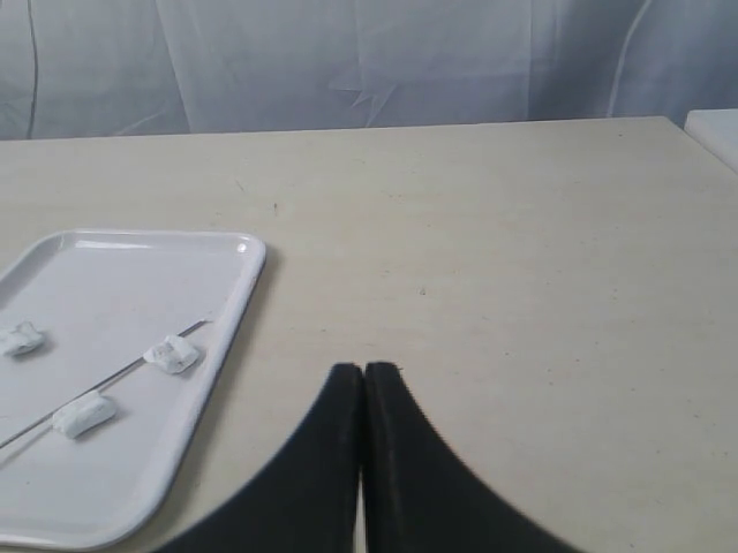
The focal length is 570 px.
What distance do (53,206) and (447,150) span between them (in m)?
0.40

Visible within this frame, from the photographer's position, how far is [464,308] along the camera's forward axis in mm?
403

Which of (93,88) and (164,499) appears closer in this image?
(164,499)

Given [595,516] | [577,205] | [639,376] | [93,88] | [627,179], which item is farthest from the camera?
[93,88]

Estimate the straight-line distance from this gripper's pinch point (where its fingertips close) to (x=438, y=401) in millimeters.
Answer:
227

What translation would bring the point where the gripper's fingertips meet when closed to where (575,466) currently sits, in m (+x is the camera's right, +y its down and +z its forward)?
(0.109, 0.079, 0.177)

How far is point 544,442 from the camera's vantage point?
0.31m

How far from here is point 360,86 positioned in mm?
755

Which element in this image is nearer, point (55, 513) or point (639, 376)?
point (55, 513)

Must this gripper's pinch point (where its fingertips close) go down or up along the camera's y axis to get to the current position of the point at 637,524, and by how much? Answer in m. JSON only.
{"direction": "down", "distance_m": 0.097}

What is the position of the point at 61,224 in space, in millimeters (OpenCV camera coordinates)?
(-277, -26, 520)

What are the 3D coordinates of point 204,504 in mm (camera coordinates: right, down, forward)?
(-81, 126, 287)

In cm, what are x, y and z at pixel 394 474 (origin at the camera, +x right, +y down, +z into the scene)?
(0.4, 3.0, 7.6)

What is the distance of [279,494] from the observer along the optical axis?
0.231 ft

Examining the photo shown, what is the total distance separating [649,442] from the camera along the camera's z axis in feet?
1.01

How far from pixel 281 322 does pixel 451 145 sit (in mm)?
323

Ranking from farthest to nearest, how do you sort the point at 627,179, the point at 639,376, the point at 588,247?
the point at 627,179, the point at 588,247, the point at 639,376

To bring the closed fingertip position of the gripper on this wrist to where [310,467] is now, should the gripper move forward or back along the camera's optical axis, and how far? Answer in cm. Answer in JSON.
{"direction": "back", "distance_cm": 4.3}

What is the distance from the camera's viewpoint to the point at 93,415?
325 millimetres

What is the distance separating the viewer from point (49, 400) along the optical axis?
1.127 ft

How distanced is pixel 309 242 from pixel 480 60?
1.287 ft

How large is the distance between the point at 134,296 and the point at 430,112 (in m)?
0.48

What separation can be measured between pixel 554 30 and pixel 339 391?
71.1 cm

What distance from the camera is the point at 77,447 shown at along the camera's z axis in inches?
12.41

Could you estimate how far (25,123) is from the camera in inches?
32.53

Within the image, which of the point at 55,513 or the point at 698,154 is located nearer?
the point at 55,513

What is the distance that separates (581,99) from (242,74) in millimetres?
448
